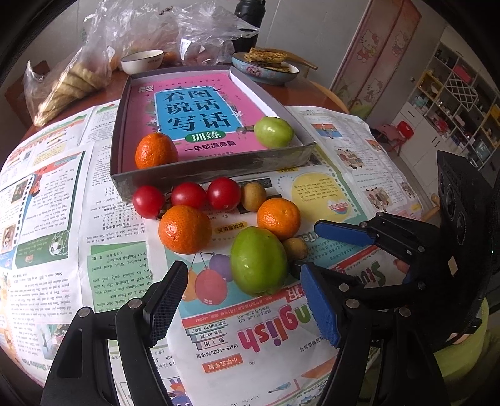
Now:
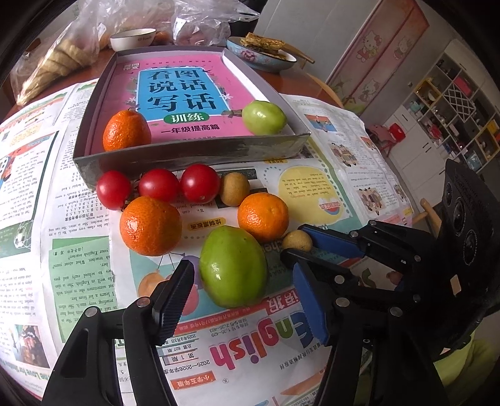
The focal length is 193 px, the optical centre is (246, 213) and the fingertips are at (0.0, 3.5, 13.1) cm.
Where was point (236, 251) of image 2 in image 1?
[261, 247]
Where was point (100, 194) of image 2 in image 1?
[137, 205]
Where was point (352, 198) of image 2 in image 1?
[359, 198]
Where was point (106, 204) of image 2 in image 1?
[142, 213]
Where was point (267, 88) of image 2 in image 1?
[274, 103]
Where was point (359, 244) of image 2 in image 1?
[369, 233]
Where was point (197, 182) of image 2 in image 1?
[221, 193]
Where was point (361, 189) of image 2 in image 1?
[368, 189]
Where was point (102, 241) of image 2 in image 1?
[140, 245]
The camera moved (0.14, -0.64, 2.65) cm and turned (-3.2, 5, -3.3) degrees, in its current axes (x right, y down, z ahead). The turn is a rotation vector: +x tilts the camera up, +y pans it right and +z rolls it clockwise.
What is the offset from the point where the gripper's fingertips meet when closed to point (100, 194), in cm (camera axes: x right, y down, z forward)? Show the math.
Match in image 1: (137, 205)
Lens distortion: too large to triangulate
Depth ~ 11.1 cm
Right of the camera ~ -10.6 cm
Down from the camera ~ -1.4 cm
Offset = (right, down, depth) - fingertips = (-10.6, -1.4, 11.1) - (0.0, 3.5, 13.1) = (-10.6, -4.9, -2.0) cm
Would closing now pinch that exact spot? no
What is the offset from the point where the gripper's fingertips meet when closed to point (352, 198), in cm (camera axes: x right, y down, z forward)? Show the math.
Match in image 1: (359, 198)
Lens distortion: too large to triangulate
Depth ~ 22.8 cm
Right of the camera ~ 14.1 cm
Down from the camera ~ -2.0 cm
Offset = (right, down, depth) - fingertips = (14.1, -2.0, 22.8) - (0.0, 3.5, 13.1) = (14.1, -5.5, 9.7) cm
Would closing now pinch that exact spot? no
